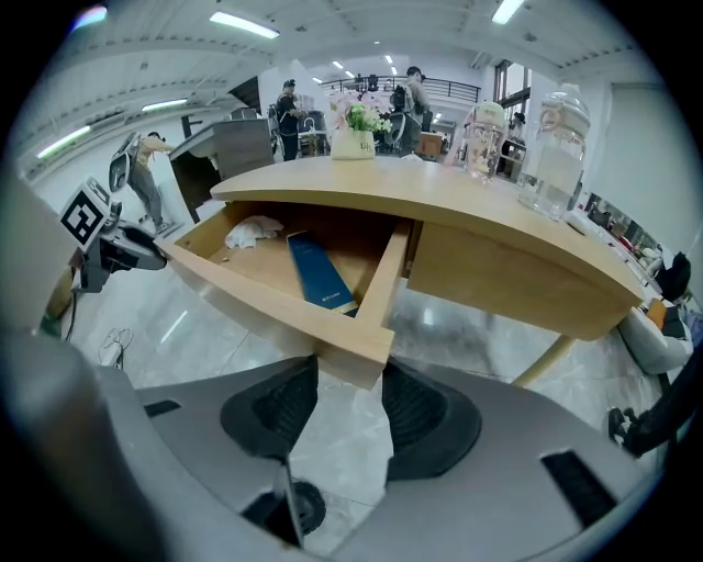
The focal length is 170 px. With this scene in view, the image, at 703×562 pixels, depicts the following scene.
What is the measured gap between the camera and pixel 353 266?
22.2 centimetres

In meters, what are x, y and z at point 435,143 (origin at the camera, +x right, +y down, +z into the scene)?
(1.412, -2.244, 2.129)

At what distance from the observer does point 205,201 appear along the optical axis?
3.972 ft

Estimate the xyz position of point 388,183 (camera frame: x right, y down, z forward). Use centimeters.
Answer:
(4.2, -10.5, 16.8)

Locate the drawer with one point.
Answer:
[265, 294]

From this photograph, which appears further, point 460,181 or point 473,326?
point 473,326

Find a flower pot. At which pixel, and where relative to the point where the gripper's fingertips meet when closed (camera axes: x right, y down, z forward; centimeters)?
(354,137), offset (1.7, -40.7, 23.8)

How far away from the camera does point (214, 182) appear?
1227mm

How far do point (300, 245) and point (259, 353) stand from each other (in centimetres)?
43.0

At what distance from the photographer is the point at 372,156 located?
41.1 centimetres

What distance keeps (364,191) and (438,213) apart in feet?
0.227

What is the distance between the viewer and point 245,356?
0.456 metres

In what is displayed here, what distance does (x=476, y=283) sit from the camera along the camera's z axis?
0.157 m

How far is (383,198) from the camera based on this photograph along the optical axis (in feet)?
0.437

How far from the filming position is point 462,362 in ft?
1.398

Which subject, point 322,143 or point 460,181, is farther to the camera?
point 322,143

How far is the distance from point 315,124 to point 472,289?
169.78 inches

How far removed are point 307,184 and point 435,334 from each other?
0.557 m

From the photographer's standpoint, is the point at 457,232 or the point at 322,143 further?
the point at 322,143
